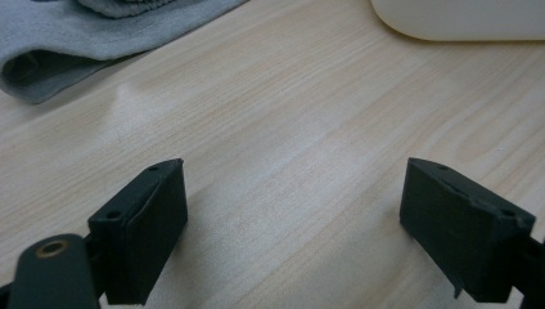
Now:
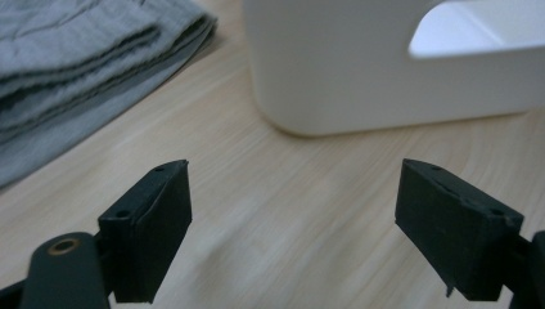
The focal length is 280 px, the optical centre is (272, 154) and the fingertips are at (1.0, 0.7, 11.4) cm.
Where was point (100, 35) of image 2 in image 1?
out of view
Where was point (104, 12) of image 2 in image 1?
out of view
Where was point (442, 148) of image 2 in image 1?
out of view
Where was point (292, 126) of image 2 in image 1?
[408, 29]
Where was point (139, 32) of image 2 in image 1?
out of view
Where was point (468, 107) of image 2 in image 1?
out of view
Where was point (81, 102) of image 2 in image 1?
out of view
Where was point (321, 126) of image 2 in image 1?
[443, 31]
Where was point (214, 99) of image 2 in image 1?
[323, 4]
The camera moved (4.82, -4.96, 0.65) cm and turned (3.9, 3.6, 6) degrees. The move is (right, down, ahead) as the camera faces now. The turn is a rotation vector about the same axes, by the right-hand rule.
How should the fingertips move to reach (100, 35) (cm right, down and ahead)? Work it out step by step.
In image 1: out of view, so can't triangulate
Estimated depth ~ 16.6 cm
Right of the camera = (x - centre x) * depth / focal length = (100 - 272) * 16.6 / 280 = -10.2 cm
Down from the camera = (y - centre y) * depth / focal length = (35 - 154) * 16.6 / 280 = -7.1 cm
Offset = (right, down, depth) - fingertips = (-10.2, -7.1, 16.6) - (1.0, 0.7, 11.4) = (-11.2, -7.8, 5.2) cm
Between the fingers? no
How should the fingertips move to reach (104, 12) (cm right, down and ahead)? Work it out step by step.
In image 1: out of view, so can't triangulate
Estimated depth ~ 17.8 cm
Right of the camera ~ -10.8 cm
Down from the camera ~ -9.2 cm
Offset = (right, down, depth) - fingertips = (-10.8, -9.2, 17.8) - (1.0, 0.7, 11.4) = (-11.8, -9.9, 6.4) cm
Between the fingers? no
